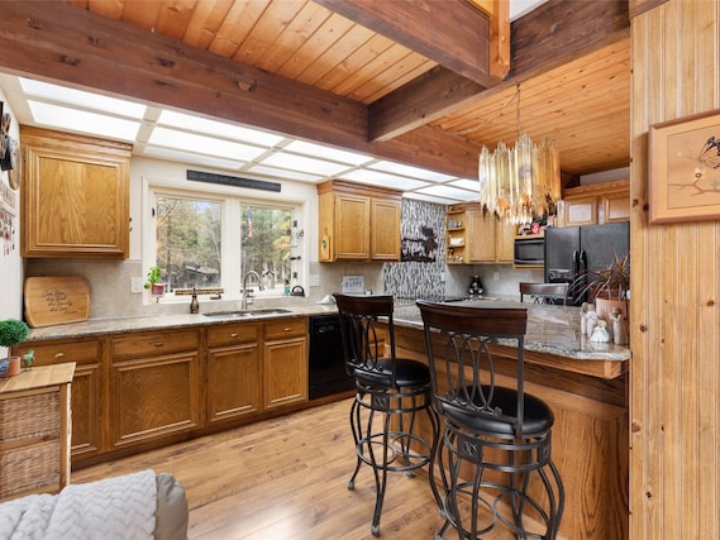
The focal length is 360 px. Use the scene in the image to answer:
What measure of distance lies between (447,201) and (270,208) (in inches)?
100

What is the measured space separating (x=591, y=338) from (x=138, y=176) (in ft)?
11.5

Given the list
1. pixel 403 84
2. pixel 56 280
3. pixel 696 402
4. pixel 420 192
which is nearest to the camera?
pixel 696 402

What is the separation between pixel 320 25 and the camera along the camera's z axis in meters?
1.70

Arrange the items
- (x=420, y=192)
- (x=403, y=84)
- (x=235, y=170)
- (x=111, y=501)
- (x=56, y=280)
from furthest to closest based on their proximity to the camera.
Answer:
(x=420, y=192) > (x=235, y=170) > (x=56, y=280) > (x=403, y=84) > (x=111, y=501)

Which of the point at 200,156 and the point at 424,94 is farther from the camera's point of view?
the point at 200,156

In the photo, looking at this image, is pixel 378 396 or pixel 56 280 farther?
pixel 56 280

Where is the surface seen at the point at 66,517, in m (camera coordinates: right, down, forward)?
(-0.54, 0.46, 0.66)

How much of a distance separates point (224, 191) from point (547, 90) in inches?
114

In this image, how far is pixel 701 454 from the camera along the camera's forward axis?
4.03 ft

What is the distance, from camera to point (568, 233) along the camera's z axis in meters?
4.04

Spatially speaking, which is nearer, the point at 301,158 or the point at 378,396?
the point at 378,396

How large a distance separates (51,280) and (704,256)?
375 cm

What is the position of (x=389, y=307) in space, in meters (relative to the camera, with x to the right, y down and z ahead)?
(0.14, 0.19, 1.76)

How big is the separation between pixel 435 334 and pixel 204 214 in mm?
2614

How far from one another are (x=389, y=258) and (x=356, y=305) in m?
2.54

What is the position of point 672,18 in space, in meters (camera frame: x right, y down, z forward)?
(1.11, -0.90, 1.27)

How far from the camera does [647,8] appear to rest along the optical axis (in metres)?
1.33

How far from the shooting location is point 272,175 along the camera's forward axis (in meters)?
3.70

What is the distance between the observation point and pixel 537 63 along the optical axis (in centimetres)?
172

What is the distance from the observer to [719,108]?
3.85ft

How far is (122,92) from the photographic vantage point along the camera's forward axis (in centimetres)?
174

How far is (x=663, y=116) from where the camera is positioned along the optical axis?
1291mm
